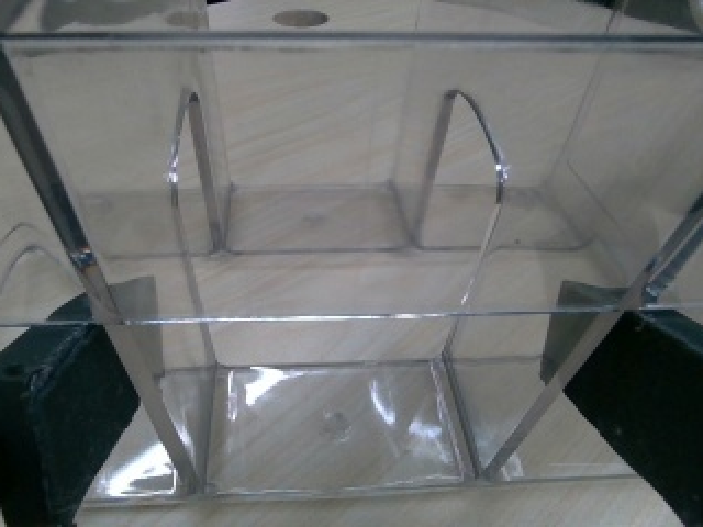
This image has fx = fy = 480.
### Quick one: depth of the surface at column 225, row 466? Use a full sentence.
The surface at column 225, row 466 has a depth from the camera of 13.5 centimetres.

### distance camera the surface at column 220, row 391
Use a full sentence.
The z-distance from the camera to the surface at column 220, row 391 is 15.6 centimetres.

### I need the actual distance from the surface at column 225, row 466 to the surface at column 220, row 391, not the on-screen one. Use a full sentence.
The actual distance between the surface at column 225, row 466 and the surface at column 220, row 391 is close to 2.7 centimetres.

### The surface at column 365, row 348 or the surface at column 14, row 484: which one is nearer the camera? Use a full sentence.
Out of the surface at column 365, row 348 and the surface at column 14, row 484, closest to the camera is the surface at column 14, row 484.

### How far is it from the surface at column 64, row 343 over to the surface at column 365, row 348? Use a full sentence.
Measured point to point, the surface at column 64, row 343 and the surface at column 365, row 348 are 11.9 centimetres apart.

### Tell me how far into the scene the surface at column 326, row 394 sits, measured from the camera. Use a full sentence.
The range from the camera to the surface at column 326, row 394 is 16.2 centimetres.

